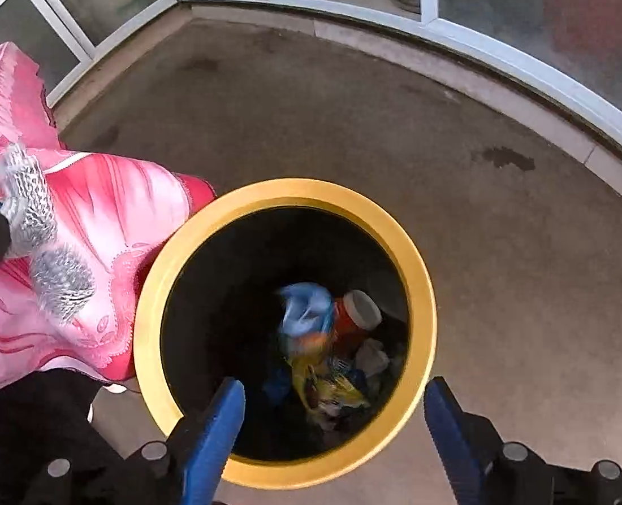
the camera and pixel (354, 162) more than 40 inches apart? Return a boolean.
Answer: false
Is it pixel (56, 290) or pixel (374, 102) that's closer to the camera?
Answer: pixel (56, 290)
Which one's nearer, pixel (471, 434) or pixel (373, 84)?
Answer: pixel (471, 434)
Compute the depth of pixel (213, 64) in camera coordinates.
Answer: roughly 38.8 inches
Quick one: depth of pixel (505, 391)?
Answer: roughly 17.1 inches
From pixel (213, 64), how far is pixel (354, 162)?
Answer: roughly 26.6 inches
